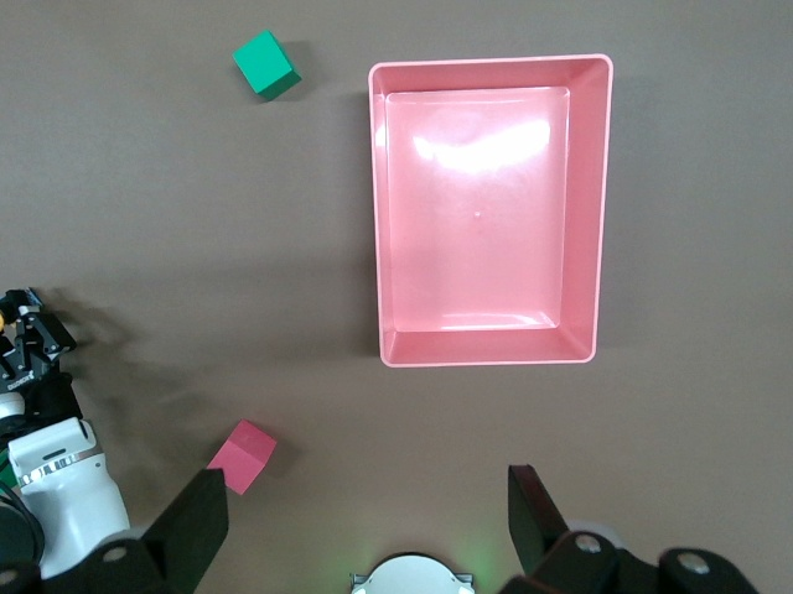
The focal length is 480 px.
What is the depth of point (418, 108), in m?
0.566
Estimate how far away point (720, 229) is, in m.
0.590
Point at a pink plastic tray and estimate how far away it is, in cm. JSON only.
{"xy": [491, 147], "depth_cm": 57.5}
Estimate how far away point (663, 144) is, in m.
0.568
